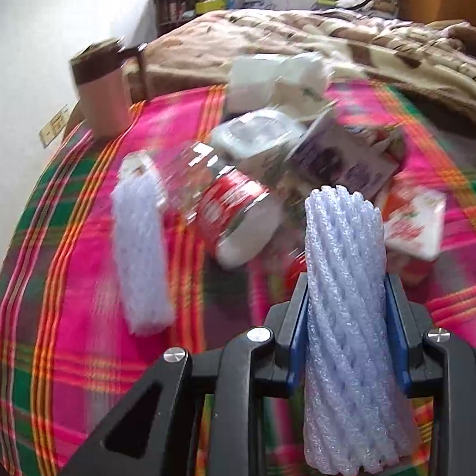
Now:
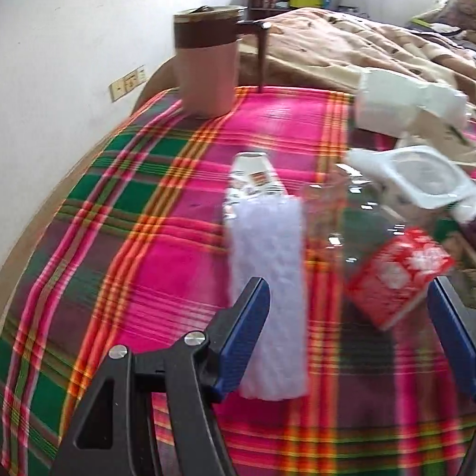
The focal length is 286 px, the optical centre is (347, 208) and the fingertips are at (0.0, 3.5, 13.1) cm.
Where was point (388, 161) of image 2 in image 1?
[225, 130]
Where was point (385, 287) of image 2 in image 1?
[208, 223]
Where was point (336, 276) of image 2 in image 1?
[201, 233]
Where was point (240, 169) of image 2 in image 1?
[125, 169]
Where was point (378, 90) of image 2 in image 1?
[241, 74]
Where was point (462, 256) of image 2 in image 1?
[293, 190]
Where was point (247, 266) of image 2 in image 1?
[121, 230]
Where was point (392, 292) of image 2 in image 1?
[212, 225]
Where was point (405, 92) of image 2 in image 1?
[265, 70]
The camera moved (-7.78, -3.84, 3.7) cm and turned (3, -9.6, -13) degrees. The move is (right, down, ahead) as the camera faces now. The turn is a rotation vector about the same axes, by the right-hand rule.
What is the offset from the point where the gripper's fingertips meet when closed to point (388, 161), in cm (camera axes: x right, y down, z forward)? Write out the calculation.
Same point in image 1: (225, 130)
Lens distortion: too large to triangulate
Depth ≈ 19.9 cm
Right of the camera = (x − centre x) × depth ÷ focal length = (388 − 347) × 19.9 ÷ 286 = 2.9 cm
Down from the camera = (y − centre y) × depth ÷ focal length = (161 − 208) × 19.9 ÷ 286 = -3.3 cm
Offset = (right, down, depth) − fingertips = (2.9, -3.3, 19.9) − (0.0, 3.5, 13.1) = (2.9, -6.8, 6.8) cm
Is that point where the fingertips would close? no
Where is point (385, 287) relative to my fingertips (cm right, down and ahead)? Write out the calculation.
Same point in image 1: (208, 223)
Lens distortion: too large to triangulate
Depth ≈ 13.9 cm
Right of the camera ≈ 1.9 cm
Down from the camera ≈ 4.0 cm
Offset = (right, down, depth) − fingertips = (1.9, 4.0, 13.9) − (0.0, 3.5, 13.1) = (1.9, 0.5, 0.8) cm
Is that point where the fingertips would close? maybe
